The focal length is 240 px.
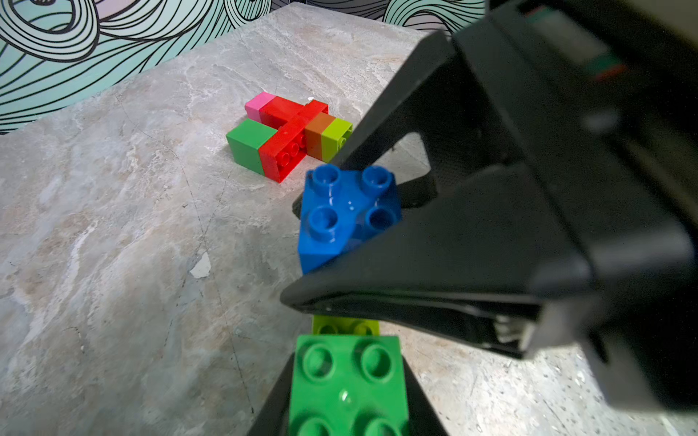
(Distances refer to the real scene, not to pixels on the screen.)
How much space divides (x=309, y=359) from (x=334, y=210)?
39 millimetres

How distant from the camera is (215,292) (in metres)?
0.181

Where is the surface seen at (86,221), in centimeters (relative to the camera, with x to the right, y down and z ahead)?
(-22.6, -0.1, 21.4)

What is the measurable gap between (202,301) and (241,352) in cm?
4.7

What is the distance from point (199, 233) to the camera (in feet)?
0.688

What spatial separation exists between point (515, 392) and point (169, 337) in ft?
0.737

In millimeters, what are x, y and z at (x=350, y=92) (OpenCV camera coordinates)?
(8, -172, 346)

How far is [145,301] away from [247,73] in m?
0.328

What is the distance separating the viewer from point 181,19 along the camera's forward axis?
0.414 m

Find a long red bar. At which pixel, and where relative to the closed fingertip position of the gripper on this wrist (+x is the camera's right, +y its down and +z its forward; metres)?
(289, 145), offset (-0.054, -0.120, 0.142)

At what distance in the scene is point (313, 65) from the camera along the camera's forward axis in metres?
0.390

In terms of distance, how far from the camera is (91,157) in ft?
0.854

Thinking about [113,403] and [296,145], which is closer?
[113,403]

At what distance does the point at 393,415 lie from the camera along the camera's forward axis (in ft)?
0.198

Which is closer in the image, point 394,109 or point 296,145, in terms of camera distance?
point 394,109

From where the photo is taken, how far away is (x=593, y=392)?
152 mm

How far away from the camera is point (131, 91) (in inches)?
13.21

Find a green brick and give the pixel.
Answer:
(347, 388)

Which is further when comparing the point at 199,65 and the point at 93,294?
the point at 199,65
